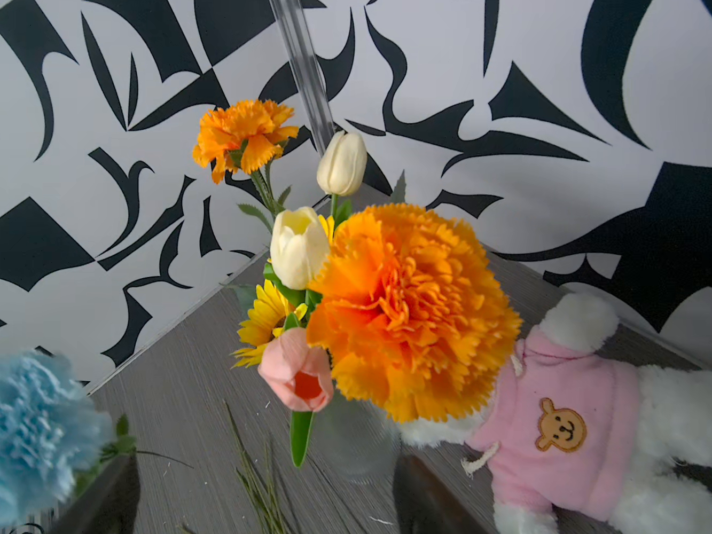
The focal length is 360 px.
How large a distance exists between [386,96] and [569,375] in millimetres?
392

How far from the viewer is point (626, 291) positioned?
0.456m

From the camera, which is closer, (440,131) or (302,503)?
(302,503)

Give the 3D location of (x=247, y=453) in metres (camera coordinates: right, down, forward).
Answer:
(-0.142, 0.224, 0.442)

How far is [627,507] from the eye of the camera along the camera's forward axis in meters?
0.314

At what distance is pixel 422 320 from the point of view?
124mm

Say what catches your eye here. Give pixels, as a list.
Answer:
- clear glass vase (354,444)
- pale-blue carnation (9,439)

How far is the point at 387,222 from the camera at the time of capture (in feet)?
0.445

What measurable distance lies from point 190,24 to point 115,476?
22.78 inches

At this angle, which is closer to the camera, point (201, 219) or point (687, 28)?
point (687, 28)

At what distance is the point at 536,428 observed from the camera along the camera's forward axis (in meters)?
0.338

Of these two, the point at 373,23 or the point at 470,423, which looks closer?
the point at 470,423

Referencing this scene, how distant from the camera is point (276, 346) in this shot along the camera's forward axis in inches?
6.29

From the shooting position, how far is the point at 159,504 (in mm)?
422

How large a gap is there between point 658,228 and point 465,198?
0.207 metres

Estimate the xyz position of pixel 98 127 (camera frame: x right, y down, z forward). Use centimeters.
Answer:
(-37.1, -18.8, 45.1)

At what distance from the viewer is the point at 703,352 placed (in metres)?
0.436

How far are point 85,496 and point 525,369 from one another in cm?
35.3
